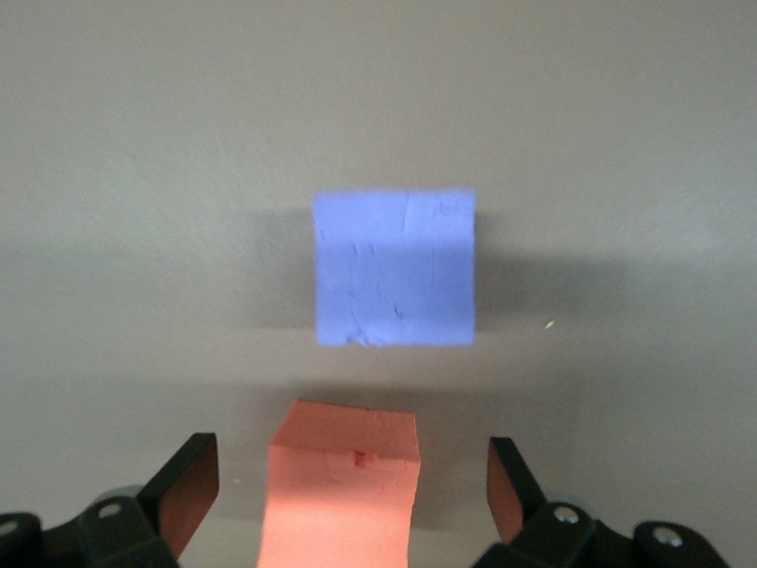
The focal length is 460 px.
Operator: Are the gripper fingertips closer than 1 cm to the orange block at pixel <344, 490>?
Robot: no
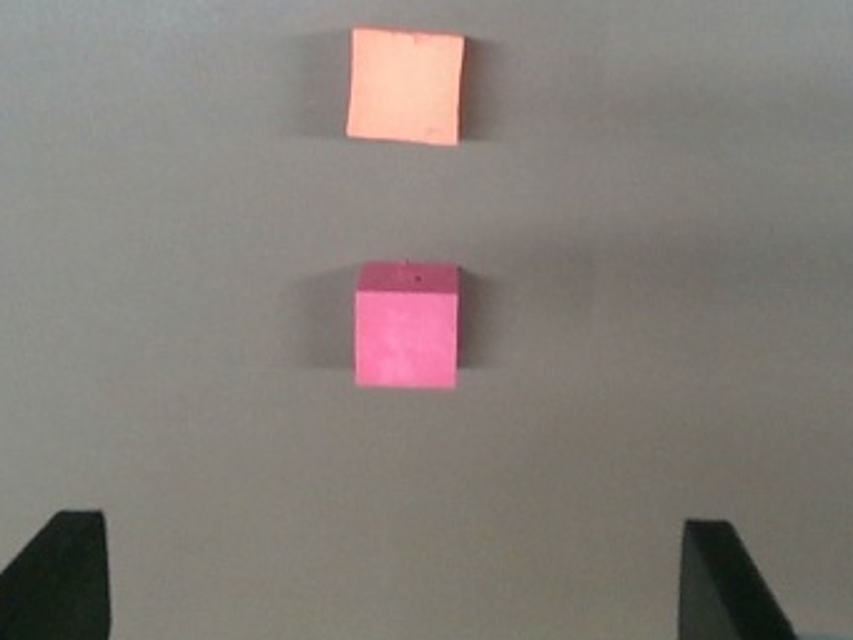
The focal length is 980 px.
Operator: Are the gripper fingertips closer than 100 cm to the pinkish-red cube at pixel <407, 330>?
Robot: yes
